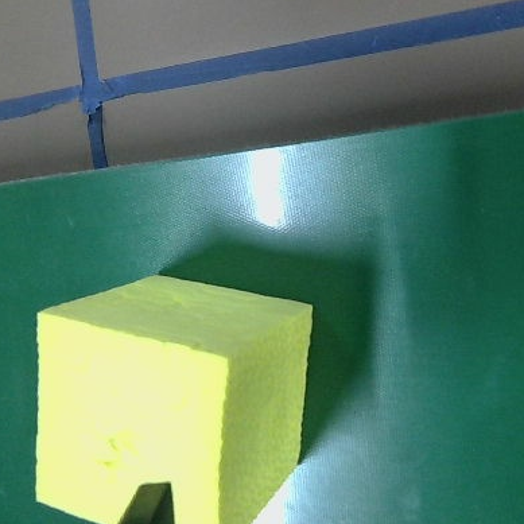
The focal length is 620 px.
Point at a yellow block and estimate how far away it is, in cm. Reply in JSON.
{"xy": [171, 379], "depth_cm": 16.7}
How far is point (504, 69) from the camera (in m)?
0.238
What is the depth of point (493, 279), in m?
0.187
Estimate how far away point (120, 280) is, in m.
0.235
